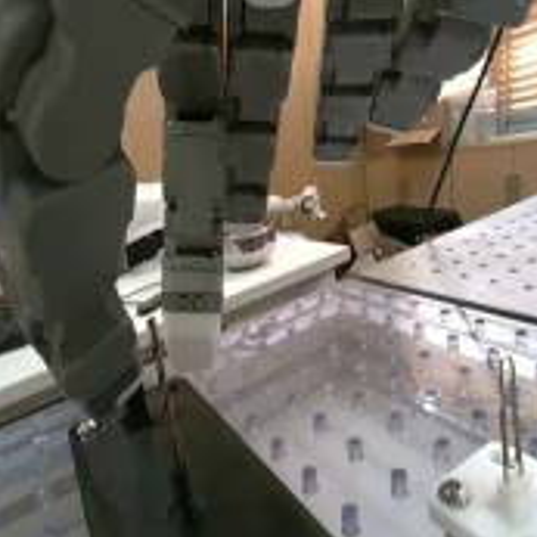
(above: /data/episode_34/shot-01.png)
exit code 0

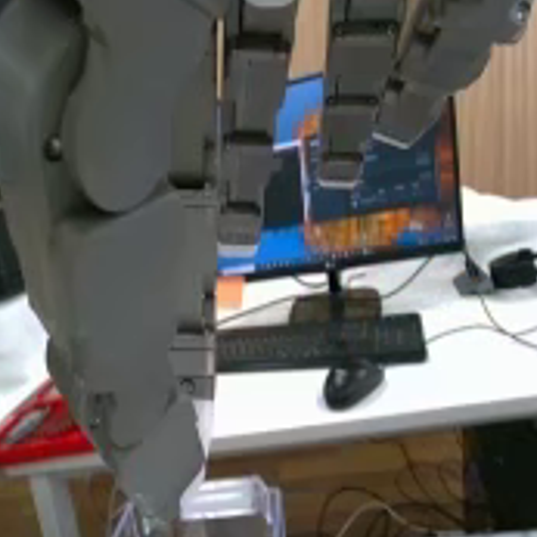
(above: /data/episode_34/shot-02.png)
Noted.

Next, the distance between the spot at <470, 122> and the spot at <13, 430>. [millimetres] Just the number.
2324
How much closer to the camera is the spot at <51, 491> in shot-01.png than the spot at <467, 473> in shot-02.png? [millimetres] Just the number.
845
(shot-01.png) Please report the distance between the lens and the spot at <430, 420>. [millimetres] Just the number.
194
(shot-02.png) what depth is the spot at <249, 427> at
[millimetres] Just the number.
618
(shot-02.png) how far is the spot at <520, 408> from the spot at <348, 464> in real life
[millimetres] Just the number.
1300
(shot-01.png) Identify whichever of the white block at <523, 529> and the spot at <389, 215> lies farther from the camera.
spot at <389, 215>
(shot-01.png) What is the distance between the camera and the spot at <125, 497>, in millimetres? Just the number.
167
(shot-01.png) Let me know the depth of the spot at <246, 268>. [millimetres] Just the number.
753
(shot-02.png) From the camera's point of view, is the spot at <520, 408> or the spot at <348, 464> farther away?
spot at <348, 464>
